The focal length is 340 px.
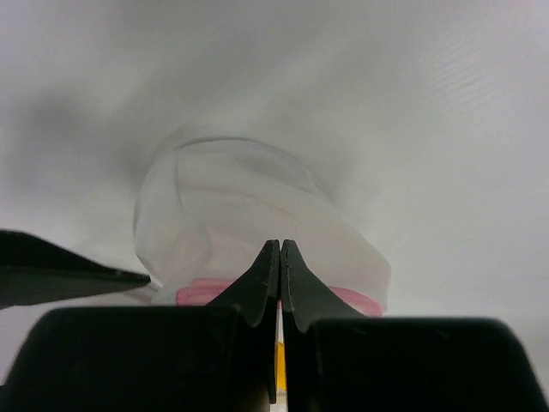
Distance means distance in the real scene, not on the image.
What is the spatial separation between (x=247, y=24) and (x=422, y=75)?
9.7 centimetres

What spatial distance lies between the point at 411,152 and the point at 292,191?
0.278 ft

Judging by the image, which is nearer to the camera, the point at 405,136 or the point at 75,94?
the point at 405,136

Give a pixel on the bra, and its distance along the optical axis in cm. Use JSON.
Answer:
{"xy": [215, 190], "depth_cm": 25.0}

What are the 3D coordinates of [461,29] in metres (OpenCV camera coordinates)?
(0.088, -0.085, 0.158)

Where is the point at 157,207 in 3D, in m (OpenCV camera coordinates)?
(-0.100, 0.001, 0.275)

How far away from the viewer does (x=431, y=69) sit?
0.175m

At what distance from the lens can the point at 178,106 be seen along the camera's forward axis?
22.1 cm

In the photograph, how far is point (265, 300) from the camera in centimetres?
8.2

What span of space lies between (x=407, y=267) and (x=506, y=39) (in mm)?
205

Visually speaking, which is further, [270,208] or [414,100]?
[270,208]

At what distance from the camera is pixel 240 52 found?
0.612ft

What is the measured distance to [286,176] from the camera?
240 millimetres

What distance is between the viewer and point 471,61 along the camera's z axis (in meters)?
0.168

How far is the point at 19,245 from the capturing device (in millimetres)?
165

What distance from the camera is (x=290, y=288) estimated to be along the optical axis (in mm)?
91

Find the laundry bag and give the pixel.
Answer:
[356,275]

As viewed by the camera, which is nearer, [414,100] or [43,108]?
[414,100]

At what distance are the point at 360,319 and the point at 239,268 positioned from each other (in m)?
0.238
